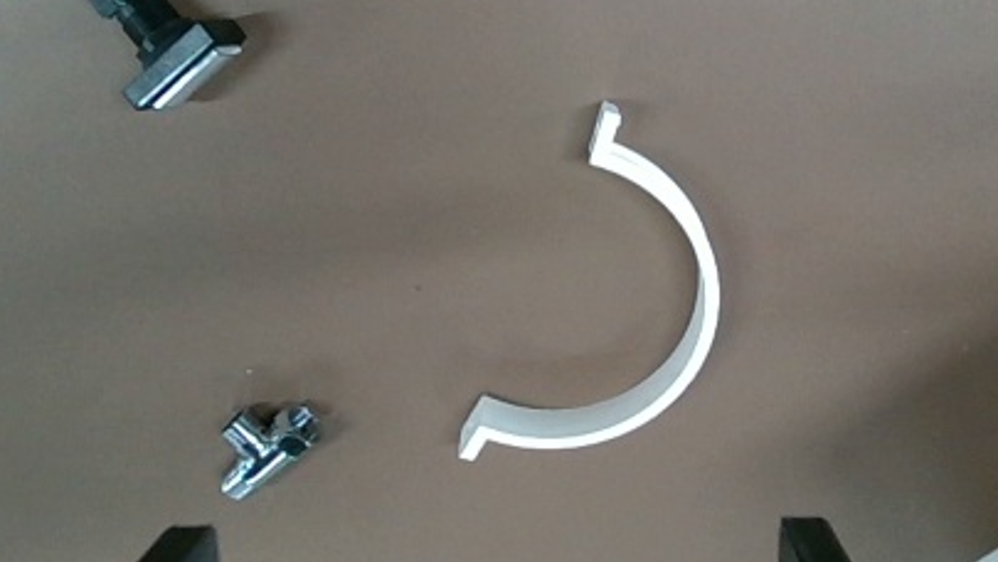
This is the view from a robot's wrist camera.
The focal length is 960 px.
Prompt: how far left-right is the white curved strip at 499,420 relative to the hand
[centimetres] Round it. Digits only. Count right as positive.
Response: -2

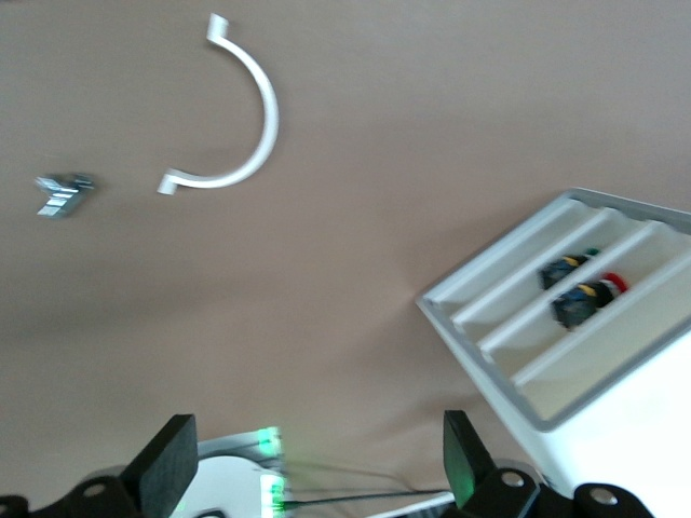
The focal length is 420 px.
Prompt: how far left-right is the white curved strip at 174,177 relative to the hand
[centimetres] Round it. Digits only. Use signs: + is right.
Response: -19

